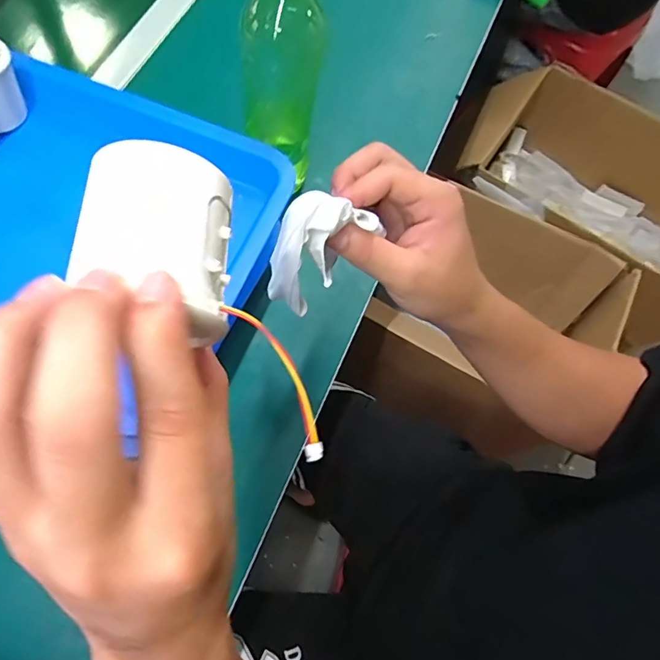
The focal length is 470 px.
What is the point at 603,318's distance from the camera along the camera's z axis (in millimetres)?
990

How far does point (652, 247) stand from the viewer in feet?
3.991

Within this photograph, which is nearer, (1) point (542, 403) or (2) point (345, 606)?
(1) point (542, 403)

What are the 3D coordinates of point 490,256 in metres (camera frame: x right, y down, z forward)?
(0.309, -0.140, 0.986)

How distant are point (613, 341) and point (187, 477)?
105.4 centimetres

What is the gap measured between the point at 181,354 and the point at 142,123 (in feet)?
1.189

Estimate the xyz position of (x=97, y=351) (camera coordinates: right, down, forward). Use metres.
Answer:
(-0.056, 0.005, 0.107)

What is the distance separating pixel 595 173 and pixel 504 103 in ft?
0.907

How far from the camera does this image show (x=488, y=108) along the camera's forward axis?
129.1 cm

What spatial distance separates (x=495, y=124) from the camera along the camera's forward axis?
1.296 meters

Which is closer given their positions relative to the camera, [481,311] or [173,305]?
[173,305]

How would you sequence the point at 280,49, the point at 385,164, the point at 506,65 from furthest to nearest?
the point at 506,65
the point at 280,49
the point at 385,164

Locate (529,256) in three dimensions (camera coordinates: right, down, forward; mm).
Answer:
(374, -135, 964)

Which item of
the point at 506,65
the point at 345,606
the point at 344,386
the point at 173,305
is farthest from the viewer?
the point at 506,65

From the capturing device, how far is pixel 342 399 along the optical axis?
63.7 cm

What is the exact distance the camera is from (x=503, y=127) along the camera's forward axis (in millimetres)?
1288

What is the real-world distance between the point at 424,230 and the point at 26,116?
1.232ft

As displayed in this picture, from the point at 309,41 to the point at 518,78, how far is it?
1029mm

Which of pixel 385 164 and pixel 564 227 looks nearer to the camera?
pixel 385 164

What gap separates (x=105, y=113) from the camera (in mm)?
407

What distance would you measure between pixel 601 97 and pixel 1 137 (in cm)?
115.8

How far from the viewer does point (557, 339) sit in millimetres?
378

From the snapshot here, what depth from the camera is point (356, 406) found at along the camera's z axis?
2.093 ft
